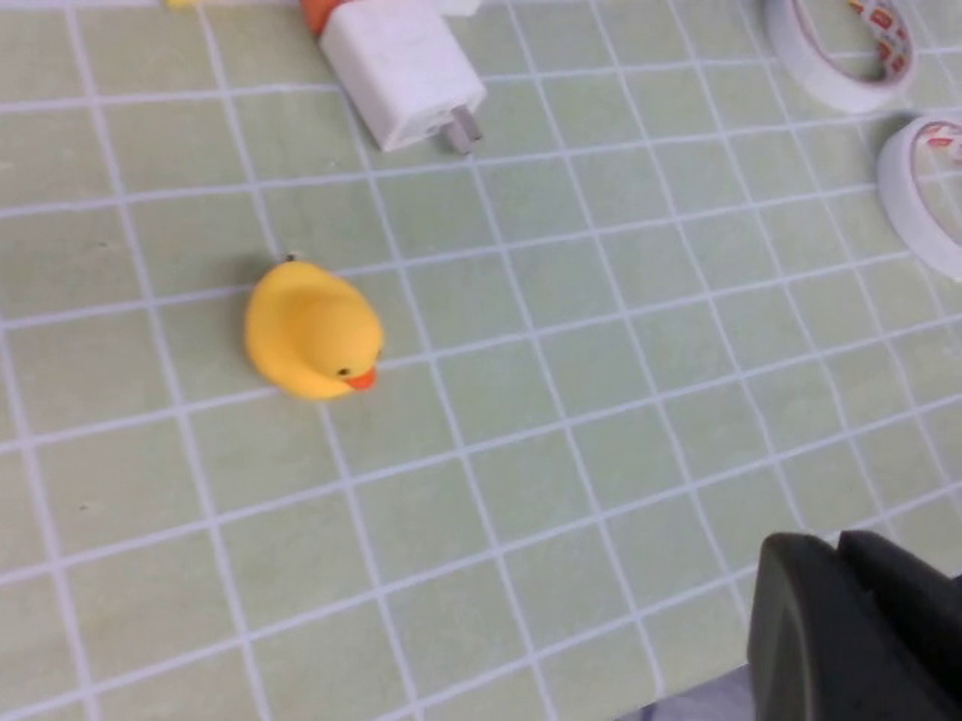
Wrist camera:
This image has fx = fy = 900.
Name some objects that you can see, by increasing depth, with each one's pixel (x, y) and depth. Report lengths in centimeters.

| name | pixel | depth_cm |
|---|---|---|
| yellow rubber duck | [310, 332] | 30.1 |
| white USB charger | [411, 80] | 35.5 |
| white tape roll | [904, 203] | 47.2 |
| white tape roll | [789, 33] | 47.8 |

